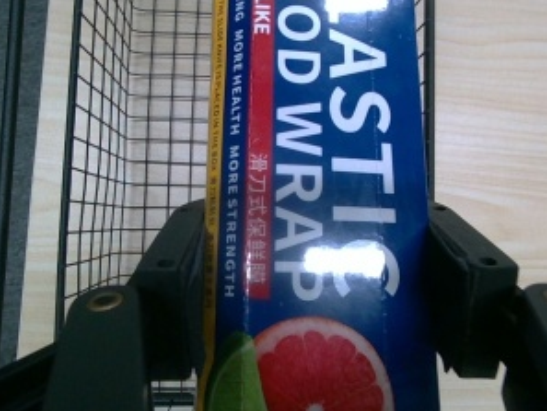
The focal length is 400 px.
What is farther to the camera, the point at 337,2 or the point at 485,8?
the point at 485,8

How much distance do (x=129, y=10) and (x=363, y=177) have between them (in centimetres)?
21.2

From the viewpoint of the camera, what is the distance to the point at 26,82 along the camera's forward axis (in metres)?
0.823

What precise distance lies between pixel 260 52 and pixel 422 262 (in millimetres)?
57

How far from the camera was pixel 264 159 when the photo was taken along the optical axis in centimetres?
8.2

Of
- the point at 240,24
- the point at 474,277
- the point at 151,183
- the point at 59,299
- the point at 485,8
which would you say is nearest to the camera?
the point at 474,277

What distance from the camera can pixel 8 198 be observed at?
0.375 ft

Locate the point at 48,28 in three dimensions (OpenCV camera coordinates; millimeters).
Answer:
(-133, -104, 231)

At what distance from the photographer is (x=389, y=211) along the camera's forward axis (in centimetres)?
8.3

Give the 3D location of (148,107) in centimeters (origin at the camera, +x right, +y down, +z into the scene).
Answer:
(-7.3, -5.7, 23.2)

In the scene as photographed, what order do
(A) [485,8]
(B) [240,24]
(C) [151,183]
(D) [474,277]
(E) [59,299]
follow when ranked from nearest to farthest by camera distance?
(D) [474,277] → (B) [240,24] → (E) [59,299] → (C) [151,183] → (A) [485,8]

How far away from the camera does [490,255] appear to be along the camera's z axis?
7.2 centimetres

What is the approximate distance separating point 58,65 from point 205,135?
95 millimetres

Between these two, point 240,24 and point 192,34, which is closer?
point 240,24

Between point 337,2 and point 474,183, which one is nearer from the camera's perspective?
point 337,2

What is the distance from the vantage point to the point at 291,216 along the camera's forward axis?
3.15 inches

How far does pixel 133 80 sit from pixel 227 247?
0.188 metres

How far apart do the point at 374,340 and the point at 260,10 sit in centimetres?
7.4

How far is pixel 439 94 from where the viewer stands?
0.813ft

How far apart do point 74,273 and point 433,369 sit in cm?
20.6

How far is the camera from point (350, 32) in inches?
3.59

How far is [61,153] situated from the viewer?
0.746 feet

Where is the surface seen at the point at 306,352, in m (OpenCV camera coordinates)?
(0.006, 0.027, 0.074)
